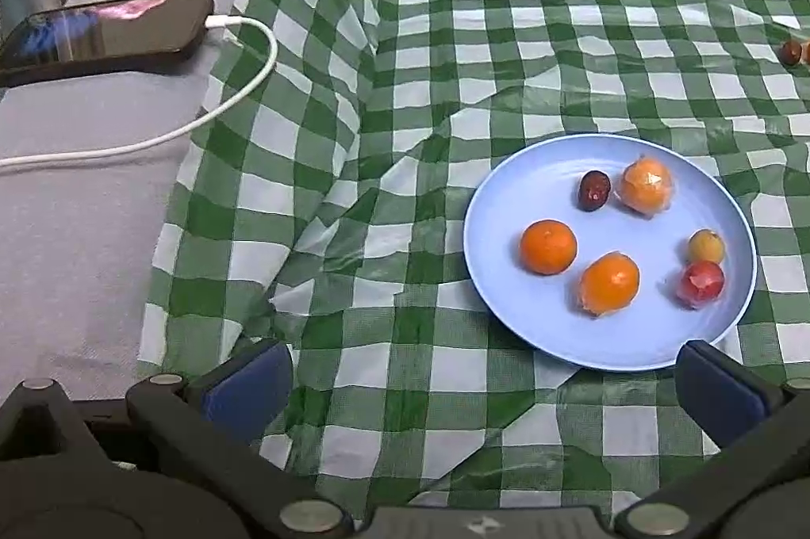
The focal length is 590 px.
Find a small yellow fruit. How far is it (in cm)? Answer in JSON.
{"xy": [705, 242], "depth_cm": 38.0}
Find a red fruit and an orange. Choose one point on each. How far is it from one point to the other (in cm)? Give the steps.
Red fruit: at (701, 282), depth: about 35.3 cm
Orange: at (547, 246), depth: about 37.6 cm
Gap in the image plane: about 9.9 cm
Depth gap = 37.6 - 35.3 = 2.3 cm
Total distance = sqrt(gap in the image plane^2 + depth gap^2) = sqrt(9.9^2 + 2.3^2) = 10.2 cm
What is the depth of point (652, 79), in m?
0.533
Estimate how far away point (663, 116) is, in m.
0.507
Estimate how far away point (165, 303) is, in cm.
23.6
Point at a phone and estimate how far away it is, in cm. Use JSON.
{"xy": [146, 32], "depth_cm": 31.1}
